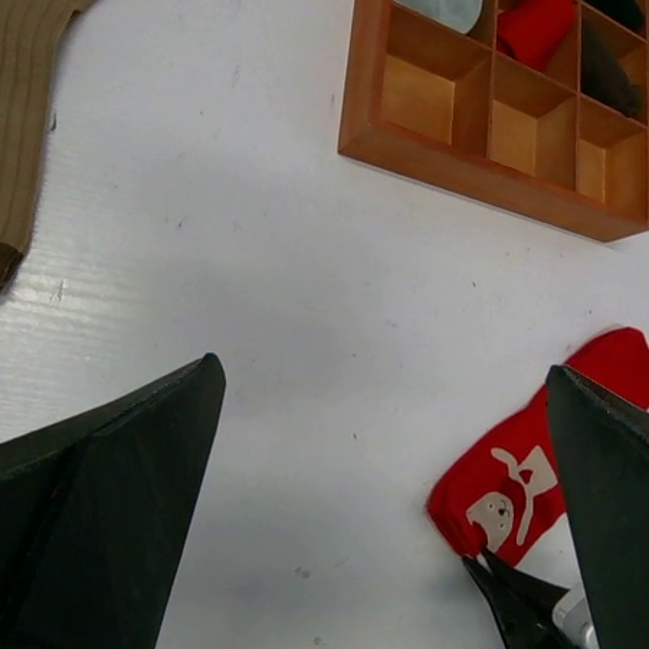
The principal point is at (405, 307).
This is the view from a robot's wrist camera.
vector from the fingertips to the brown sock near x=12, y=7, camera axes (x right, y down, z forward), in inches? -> (-7.5, -6.6, 5.1)
